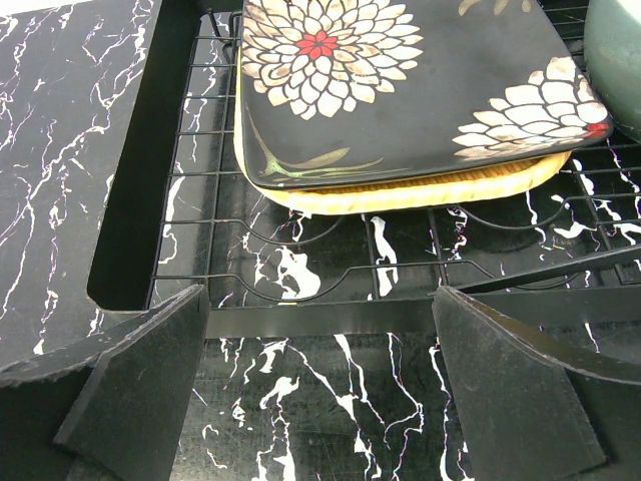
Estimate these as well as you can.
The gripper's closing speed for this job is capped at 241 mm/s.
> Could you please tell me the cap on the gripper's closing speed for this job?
241 mm/s
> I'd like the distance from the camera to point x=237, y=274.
approx. 0.242 metres
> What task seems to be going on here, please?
Handling dishes in a rack
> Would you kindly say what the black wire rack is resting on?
The wire rack is on a dark marble-patterned surface with white veins.
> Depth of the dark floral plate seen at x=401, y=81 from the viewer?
approx. 0.247 metres
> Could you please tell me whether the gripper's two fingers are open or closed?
The gripper's two fingers are open, with a wide gap between them.
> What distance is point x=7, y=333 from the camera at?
approx. 0.244 metres
